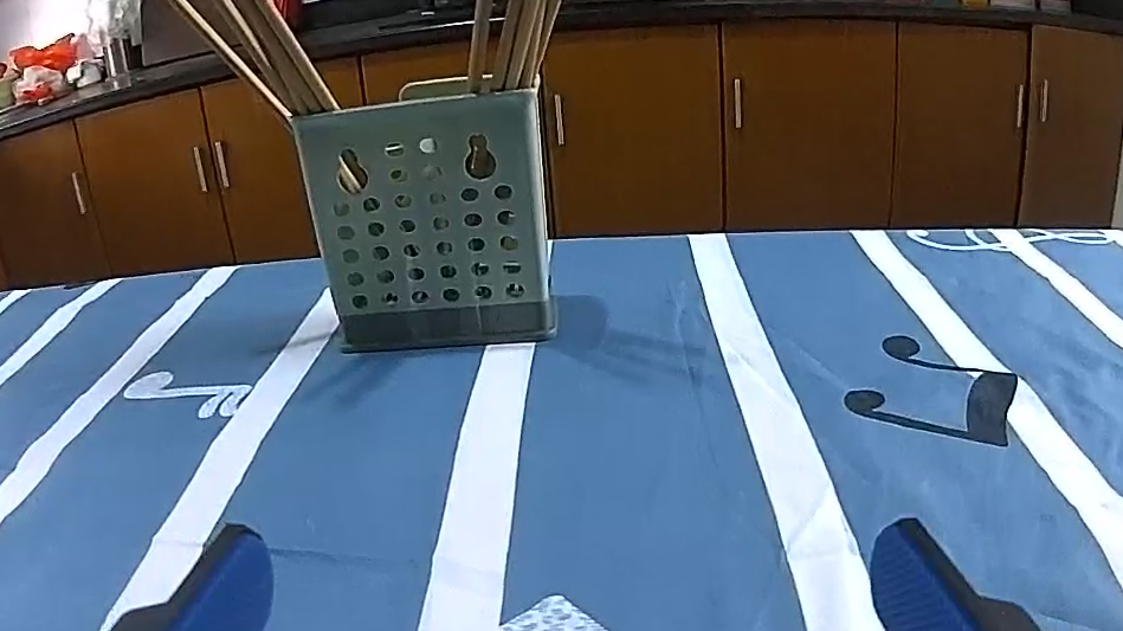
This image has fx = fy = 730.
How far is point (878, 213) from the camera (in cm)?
162.5
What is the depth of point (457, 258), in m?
0.399
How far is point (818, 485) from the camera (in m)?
0.287
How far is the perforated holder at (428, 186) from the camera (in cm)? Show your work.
Physical span: about 12.9 cm
Opposite edges: (315, 224), (544, 205)
Span in the image = sqrt((544 - 315)^2 + (224 - 205)^2) = 230 px
Depth = focal length * physical span / span in the image = 730 * 12.9 / 230 = 40.9 cm
